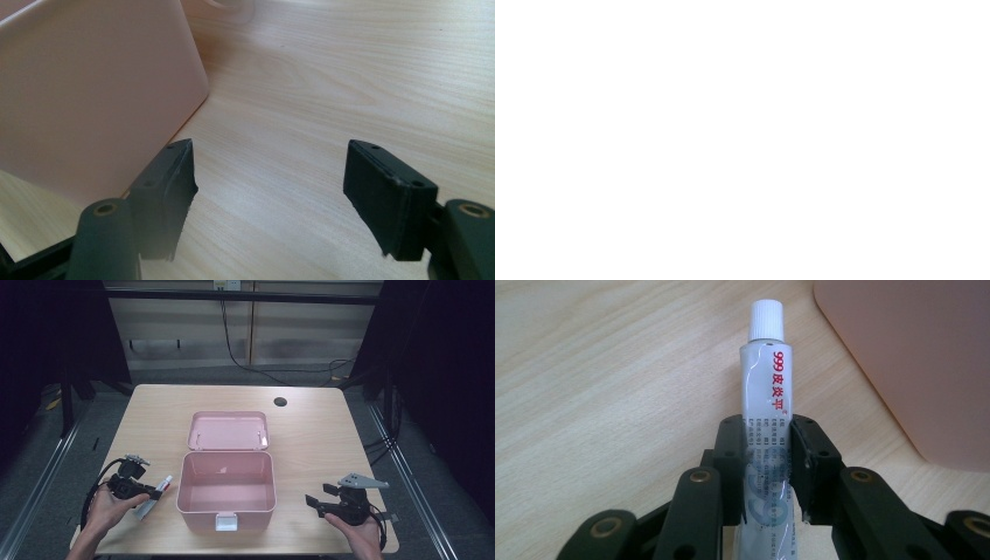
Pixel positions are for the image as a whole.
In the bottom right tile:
The straight-line distance between the white tube at (766, 397) and the spot at (886, 358) is eight centimetres.
The straight-line distance between the spot at (766, 354) and the spot at (832, 419) is seven centimetres.
The straight-line distance between the spot at (922, 321) and the spot at (907, 431) is seven centimetres.
The straight-line distance between the spot at (615, 386) and the spot at (893, 437) is sixteen centimetres.
